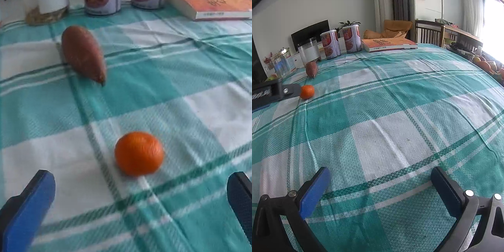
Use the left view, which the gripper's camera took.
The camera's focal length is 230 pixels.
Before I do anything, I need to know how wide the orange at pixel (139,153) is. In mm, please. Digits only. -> 35
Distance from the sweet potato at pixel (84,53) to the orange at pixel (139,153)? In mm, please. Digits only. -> 127
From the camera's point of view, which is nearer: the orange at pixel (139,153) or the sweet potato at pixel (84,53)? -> orange
